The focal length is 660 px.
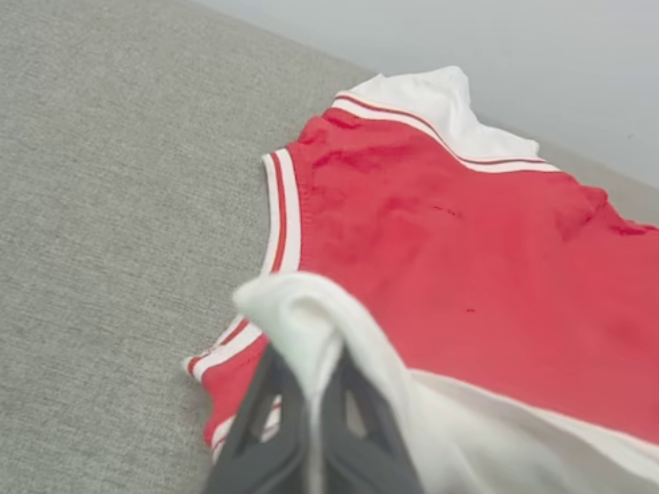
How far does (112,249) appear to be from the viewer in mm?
274

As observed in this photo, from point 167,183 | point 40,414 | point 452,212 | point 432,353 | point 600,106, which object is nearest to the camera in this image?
point 40,414

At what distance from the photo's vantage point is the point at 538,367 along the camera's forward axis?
0.970 feet

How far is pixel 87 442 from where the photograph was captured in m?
0.214

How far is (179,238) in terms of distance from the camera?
0.290 meters

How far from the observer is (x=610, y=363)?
1.041ft

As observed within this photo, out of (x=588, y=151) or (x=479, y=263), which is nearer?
(x=479, y=263)

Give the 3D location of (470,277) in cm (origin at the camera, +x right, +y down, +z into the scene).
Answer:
(7.0, 1.5, 32.9)

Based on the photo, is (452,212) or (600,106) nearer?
(452,212)

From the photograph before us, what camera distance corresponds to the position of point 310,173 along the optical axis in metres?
0.345

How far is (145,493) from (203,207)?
0.141m

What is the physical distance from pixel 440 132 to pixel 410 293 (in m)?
0.152

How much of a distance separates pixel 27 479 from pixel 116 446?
28mm

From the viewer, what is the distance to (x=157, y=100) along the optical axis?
362 mm

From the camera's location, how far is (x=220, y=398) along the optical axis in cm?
23.1

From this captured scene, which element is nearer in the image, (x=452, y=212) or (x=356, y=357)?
(x=356, y=357)

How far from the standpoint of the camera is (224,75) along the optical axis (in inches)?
16.10

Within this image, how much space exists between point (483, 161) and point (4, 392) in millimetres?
304

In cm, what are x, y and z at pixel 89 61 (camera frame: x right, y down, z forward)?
(-13.1, -10.1, 37.1)

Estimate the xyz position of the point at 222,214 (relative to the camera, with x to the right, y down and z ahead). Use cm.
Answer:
(-5.0, -1.5, 31.0)

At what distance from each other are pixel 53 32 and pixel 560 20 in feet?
1.510

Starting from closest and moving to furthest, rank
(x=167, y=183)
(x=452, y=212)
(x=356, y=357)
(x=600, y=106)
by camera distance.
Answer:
(x=356, y=357) → (x=167, y=183) → (x=452, y=212) → (x=600, y=106)

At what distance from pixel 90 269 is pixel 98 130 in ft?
0.303
